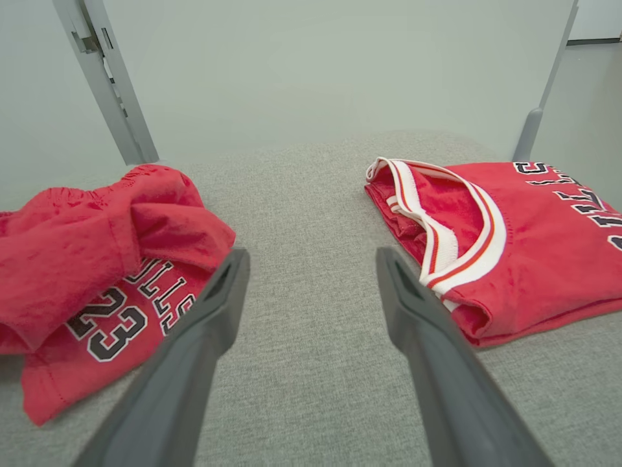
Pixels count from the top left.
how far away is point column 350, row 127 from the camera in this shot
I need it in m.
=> 0.746 m.
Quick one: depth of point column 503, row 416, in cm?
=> 5.9 cm.
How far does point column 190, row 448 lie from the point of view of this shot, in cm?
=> 6.3 cm.
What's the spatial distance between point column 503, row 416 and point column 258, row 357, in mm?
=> 146 mm.
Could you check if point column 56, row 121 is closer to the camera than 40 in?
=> Yes.
